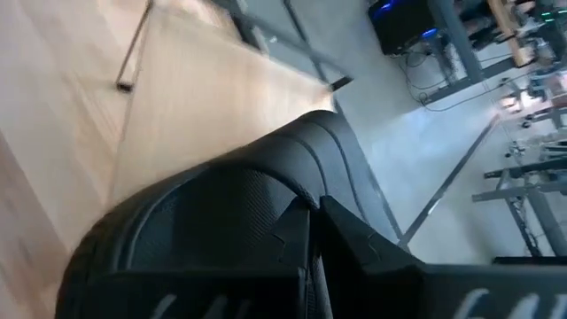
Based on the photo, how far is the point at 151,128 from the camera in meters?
0.20

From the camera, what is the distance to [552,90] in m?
4.00

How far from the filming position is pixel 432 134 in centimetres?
288.3

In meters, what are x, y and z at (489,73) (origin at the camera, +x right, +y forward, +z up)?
(1.765, 2.488, 0.754)

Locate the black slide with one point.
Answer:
[221,204]

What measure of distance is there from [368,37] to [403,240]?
5.740 ft

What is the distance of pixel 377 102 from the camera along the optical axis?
2.37 metres

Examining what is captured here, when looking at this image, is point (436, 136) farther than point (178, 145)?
Yes

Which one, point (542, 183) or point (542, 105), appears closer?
point (542, 183)

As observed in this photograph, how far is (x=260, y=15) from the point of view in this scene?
1.75m

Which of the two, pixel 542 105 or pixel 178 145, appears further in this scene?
pixel 542 105

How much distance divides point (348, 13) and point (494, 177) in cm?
272.9

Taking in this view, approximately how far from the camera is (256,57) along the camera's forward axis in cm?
27.4

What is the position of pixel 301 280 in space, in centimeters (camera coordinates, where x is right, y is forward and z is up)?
(0.2, 3.6, -1.5)

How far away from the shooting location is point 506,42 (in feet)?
7.30

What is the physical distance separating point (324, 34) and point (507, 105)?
3.87 meters

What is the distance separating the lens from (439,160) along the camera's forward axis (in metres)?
2.85

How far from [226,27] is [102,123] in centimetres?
24.8
